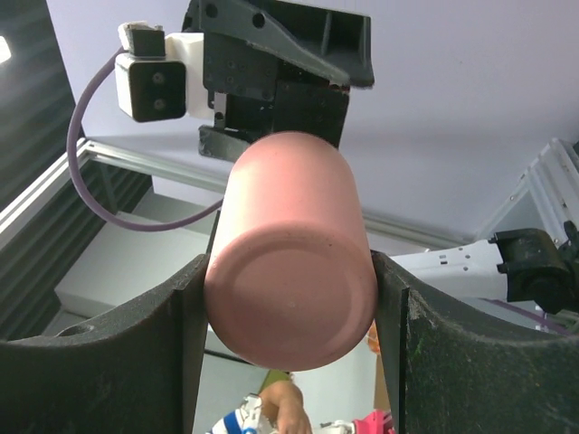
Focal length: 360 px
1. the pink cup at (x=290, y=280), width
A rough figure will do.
6 cm.
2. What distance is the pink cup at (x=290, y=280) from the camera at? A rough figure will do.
12 cm.
